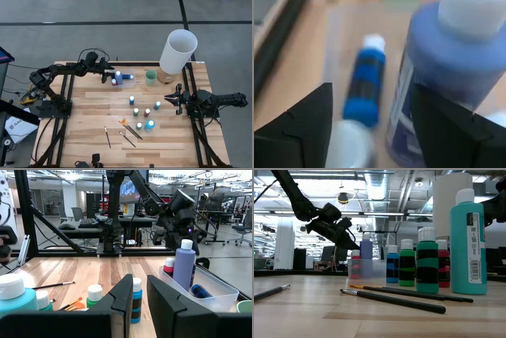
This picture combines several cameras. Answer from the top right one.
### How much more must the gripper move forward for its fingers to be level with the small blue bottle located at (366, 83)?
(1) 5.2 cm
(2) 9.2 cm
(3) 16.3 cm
(2) 9.2 cm

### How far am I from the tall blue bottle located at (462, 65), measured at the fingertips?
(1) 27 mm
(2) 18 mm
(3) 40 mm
(3) 40 mm

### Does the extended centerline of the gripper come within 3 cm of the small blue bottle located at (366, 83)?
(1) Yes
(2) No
(2) No

